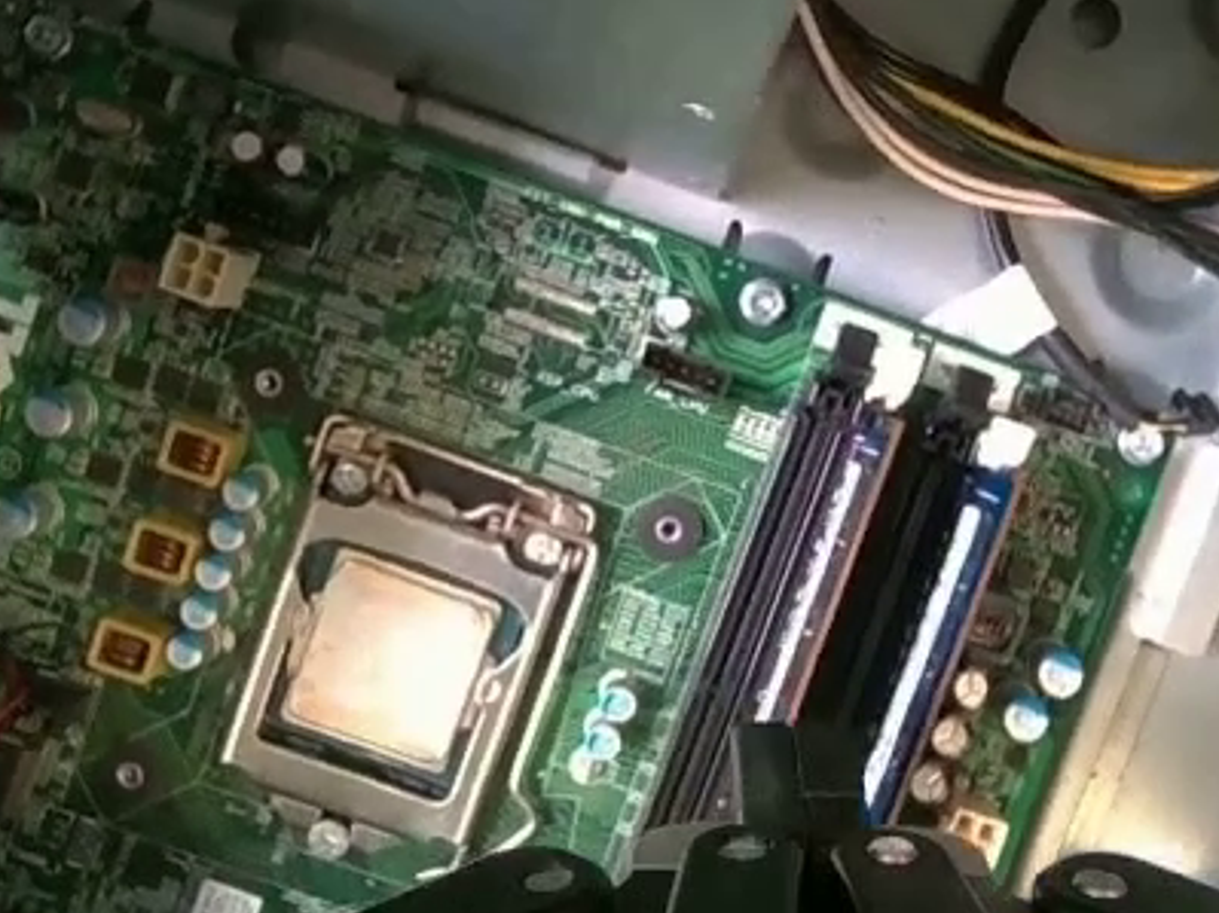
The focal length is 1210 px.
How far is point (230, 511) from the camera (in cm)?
21.0
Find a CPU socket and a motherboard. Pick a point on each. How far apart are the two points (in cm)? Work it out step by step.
CPU socket: pixel (432, 596), depth ≈ 21.0 cm
Motherboard: pixel (261, 514), depth ≈ 21.0 cm
Gap in the image plane ≈ 3.3 cm
Depth gap = 21.0 - 21.0 = 0.0 cm
Total distance = √(gap in the image plane² + depth gap²) = √(3.3² + 0.0²) = 3.3 cm
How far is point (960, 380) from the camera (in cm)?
19.7
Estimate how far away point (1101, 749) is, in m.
0.24
